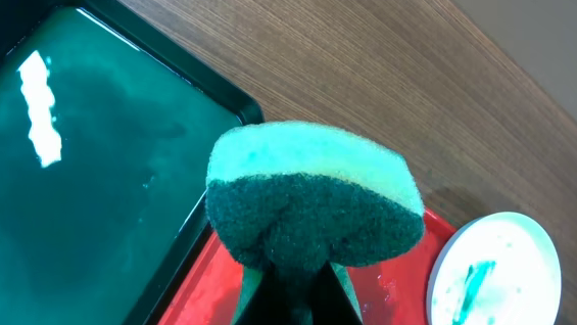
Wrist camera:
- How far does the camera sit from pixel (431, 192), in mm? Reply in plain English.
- Looking through the camera, pixel (431, 192) is about 371mm away.
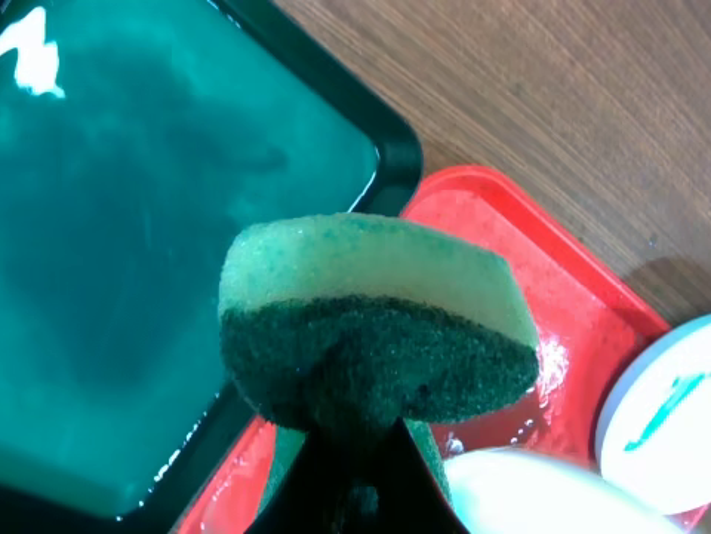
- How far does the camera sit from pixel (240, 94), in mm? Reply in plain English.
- Looking through the camera, pixel (240, 94) is about 232mm away.
